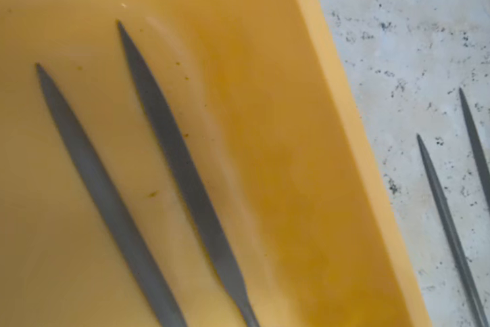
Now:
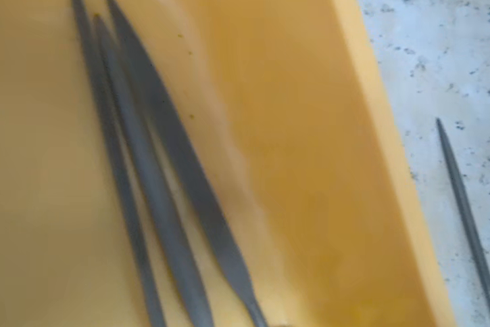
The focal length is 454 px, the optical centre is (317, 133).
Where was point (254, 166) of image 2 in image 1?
[246, 180]
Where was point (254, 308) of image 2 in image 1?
[248, 312]
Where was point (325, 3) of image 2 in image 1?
[301, 30]
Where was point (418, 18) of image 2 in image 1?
[397, 44]
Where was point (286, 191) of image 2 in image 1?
[274, 201]
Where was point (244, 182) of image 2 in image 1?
[237, 195]
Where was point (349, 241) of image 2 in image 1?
[331, 242]
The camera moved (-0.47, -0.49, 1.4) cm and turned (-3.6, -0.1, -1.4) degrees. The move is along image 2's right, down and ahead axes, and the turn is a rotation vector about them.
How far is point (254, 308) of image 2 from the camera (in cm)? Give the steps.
In image 1: (248, 312)
Lens distortion: small, but non-square pixels can throw off triangulation
Depth by eye ≈ 13.8 cm
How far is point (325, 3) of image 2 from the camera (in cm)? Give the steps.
In image 1: (301, 30)
Lens distortion: small, but non-square pixels can throw off triangulation
Depth by eye ≈ 9.0 cm
